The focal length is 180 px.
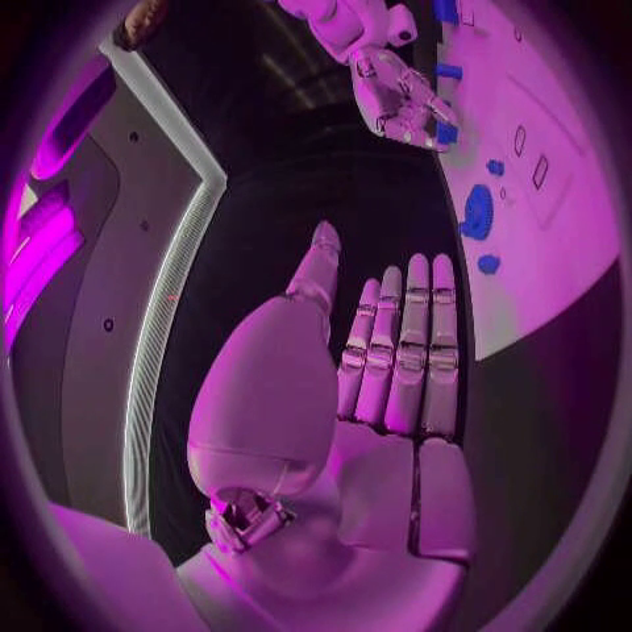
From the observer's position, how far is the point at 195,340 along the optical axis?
1004 millimetres

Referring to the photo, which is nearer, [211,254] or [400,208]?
[400,208]

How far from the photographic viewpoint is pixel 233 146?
1.32 meters

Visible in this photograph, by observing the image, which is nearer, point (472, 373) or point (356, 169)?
point (472, 373)

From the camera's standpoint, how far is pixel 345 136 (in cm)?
108.1

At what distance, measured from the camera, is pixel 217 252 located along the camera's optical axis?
1.20 m

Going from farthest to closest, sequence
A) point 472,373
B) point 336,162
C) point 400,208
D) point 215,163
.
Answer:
point 215,163
point 336,162
point 400,208
point 472,373

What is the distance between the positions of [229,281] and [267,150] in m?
1.08

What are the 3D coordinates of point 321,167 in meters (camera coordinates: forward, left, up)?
(1.051, -0.034, 0.815)

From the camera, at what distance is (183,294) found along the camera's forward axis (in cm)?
123.6

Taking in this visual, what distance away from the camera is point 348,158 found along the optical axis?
3.240ft

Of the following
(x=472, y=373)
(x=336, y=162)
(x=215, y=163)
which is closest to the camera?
(x=472, y=373)

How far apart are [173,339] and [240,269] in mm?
765

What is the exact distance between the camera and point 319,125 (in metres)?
1.07

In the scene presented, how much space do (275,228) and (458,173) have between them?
38.56 inches

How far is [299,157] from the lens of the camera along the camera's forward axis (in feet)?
3.97

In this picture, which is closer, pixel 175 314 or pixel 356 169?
pixel 356 169

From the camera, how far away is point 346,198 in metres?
0.88

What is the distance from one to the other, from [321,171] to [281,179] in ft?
1.13

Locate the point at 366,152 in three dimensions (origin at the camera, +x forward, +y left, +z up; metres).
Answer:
(0.947, -0.327, 0.866)

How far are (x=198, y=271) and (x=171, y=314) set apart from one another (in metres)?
0.37

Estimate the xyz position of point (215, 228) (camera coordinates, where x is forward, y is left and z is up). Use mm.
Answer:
(1354, 906, 629)

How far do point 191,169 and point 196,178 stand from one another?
0.10 meters
